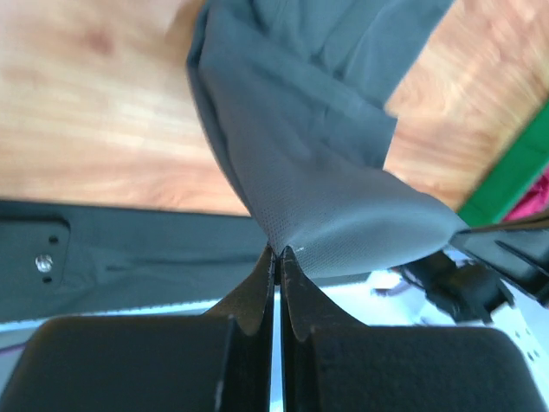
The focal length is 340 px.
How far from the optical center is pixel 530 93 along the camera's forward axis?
1.527 ft

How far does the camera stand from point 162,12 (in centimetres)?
20.4

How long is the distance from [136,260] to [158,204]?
60mm

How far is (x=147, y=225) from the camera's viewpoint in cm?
28.8

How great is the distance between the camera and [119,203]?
0.266 m

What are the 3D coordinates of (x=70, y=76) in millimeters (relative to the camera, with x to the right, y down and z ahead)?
(-121, -77, 201)

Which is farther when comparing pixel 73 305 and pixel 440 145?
pixel 440 145

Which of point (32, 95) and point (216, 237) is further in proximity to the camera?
point (216, 237)

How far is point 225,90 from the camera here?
214 millimetres

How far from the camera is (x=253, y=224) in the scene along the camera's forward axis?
13.80 inches

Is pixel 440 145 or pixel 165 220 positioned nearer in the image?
pixel 165 220

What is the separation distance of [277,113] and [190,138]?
0.070 meters

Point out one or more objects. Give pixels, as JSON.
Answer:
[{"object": "cloth", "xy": [326, 189]}]

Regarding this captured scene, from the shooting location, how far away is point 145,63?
0.216 m

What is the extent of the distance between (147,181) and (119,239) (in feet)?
0.191

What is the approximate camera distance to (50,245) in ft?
0.833

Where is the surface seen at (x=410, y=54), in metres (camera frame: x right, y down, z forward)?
(0.125, -0.140, 0.308)

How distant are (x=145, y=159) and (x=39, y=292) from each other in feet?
0.464
